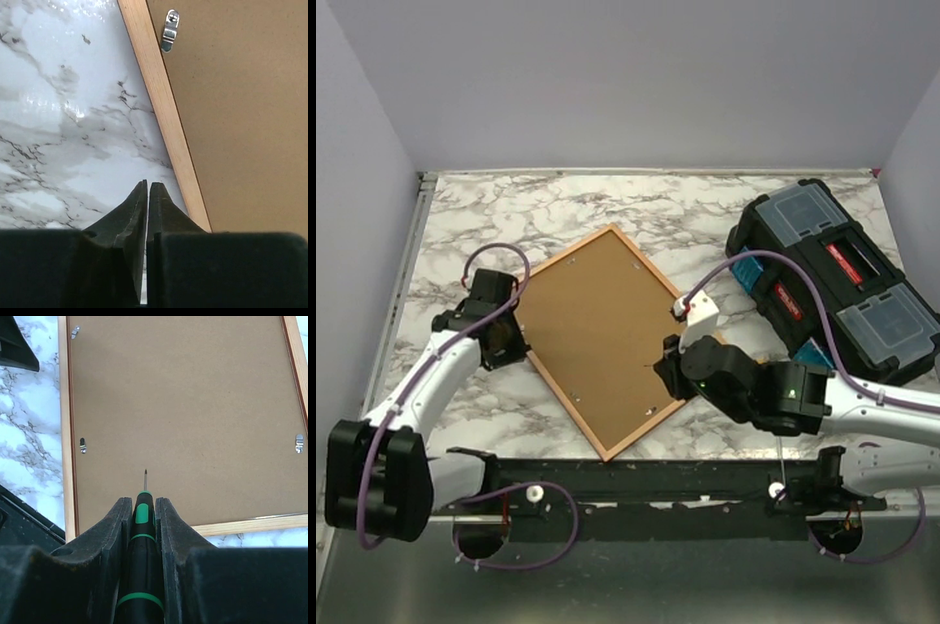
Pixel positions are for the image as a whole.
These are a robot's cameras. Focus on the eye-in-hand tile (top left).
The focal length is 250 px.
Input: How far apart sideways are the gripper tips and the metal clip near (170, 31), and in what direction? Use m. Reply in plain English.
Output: Compared with the fingertips, the metal clip near (170, 31) sits off to the side by 0.011 m to the right.
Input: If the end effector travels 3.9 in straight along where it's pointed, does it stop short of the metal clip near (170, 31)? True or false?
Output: false
